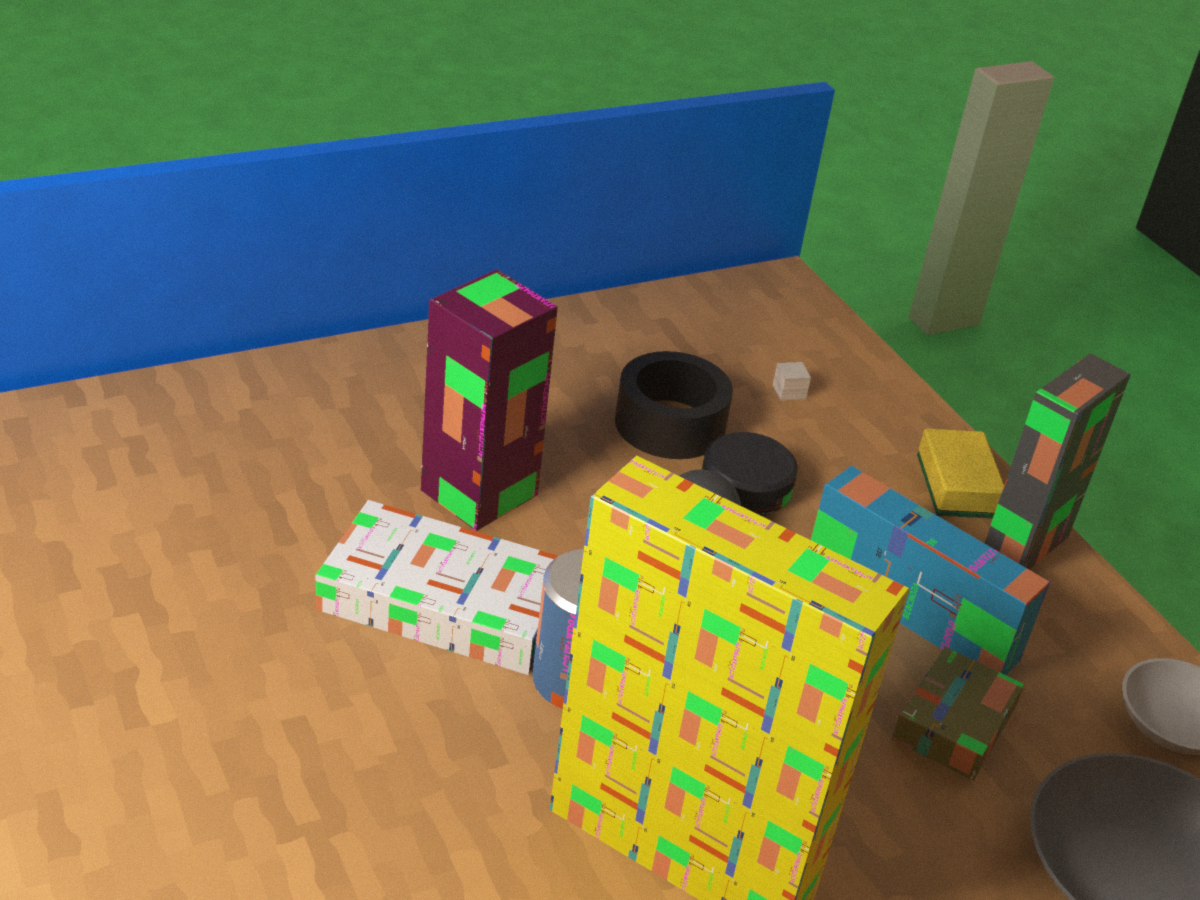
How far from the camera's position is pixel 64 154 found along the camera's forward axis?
3065 mm

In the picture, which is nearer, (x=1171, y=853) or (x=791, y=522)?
(x=1171, y=853)

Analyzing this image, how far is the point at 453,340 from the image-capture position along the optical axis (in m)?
1.27

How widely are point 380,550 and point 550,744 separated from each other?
21.6 cm

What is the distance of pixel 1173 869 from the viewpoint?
1150 millimetres

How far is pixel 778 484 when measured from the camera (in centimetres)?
140.5

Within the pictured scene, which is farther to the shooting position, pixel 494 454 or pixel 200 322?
pixel 200 322

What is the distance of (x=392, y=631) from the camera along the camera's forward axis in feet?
4.12

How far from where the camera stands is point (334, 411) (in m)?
1.48

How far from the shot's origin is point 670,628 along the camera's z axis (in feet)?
3.19

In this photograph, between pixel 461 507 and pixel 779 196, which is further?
pixel 779 196

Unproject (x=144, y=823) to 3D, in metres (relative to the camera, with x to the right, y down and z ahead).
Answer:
(-0.313, 0.257, 1.092)

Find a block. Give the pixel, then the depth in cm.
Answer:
(791, 381), 155.2 cm

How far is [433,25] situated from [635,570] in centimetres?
297.3

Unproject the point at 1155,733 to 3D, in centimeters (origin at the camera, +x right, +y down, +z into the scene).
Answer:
(42.7, 21.8, 122.1)

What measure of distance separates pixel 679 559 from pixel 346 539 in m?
0.42

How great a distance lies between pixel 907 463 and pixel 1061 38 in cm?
289.7

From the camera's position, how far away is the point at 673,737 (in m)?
1.02
